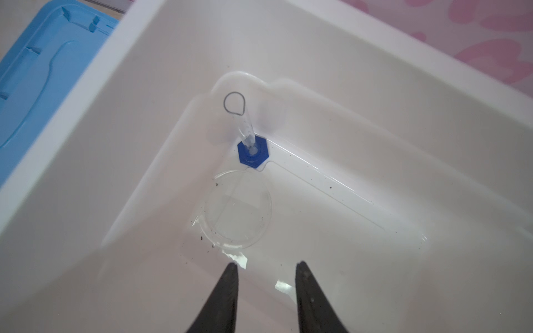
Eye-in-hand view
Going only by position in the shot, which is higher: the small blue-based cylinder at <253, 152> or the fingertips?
The small blue-based cylinder at <253, 152>.
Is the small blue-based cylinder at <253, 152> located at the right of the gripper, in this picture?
no
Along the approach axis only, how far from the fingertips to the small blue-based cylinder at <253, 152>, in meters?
0.168 m.
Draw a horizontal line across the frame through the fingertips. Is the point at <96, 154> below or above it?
Above.
